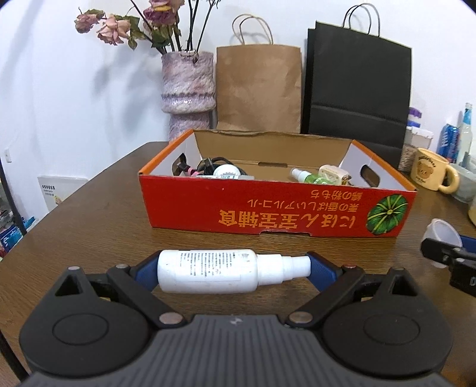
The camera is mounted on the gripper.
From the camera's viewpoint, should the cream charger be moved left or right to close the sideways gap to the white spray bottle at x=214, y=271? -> Left
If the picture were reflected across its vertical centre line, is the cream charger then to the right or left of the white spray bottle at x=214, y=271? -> Left
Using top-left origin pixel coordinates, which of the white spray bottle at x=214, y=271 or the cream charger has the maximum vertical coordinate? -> The white spray bottle
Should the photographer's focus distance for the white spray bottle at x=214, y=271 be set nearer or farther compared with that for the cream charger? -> Nearer
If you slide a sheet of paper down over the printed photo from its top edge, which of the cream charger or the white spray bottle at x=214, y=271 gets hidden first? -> The cream charger
